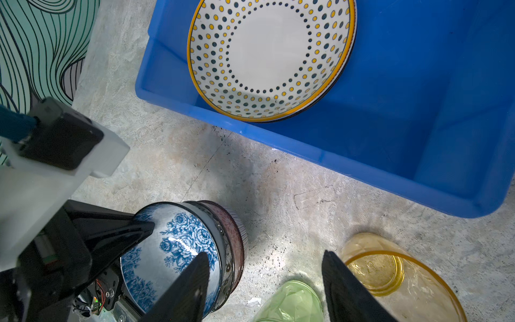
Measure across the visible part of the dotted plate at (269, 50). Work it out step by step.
True span ≈ 19.4 cm
Edges: (188, 61), (346, 61)
Apparent span = 346 − 188 = 158 px
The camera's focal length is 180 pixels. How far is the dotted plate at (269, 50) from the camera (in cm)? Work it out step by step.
Distance from the camera = focal length × true span / apparent span = 180 × 19.4 / 158 = 22.1 cm
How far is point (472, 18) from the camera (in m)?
0.192
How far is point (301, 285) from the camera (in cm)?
22.9
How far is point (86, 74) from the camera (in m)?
0.466
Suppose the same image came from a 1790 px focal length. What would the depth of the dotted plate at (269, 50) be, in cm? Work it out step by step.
Distance from the camera = focal length × true span / apparent span = 1790 × 19.4 / 158 = 219.8 cm
